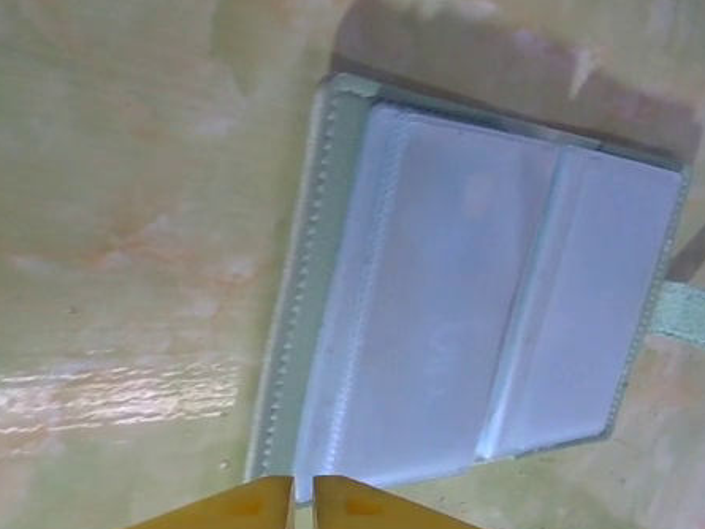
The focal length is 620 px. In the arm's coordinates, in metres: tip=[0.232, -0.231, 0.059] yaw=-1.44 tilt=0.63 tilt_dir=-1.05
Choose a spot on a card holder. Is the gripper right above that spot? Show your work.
Card holder: pixel (455, 306)
Going straight down, the gripper lands at: (182, 359)
Error right in the image: about 0.070 m
Error up in the image: about 0.002 m
Image right, in the arm's axes = (cos(yaw), sin(yaw)) = (cos(-1.44), sin(-1.44)) = (0.130, -0.991)
Image up, in the arm's axes = (-sin(yaw), cos(yaw)) = (0.991, 0.130)
Move = error right * image right + error up * image up = 0.070 * (0.130, -0.991) + 0.002 * (0.991, 0.130) = (0.011, -0.069) m
Target = tip + move = (0.232, -0.231) + (0.011, -0.069) = (0.243, -0.300) m
Length of the move = sqrt(0.011^2 + (-0.069)^2) = 0.070 m
Lined up (within 0.02 m)? 0.070 >= 0.02, so no
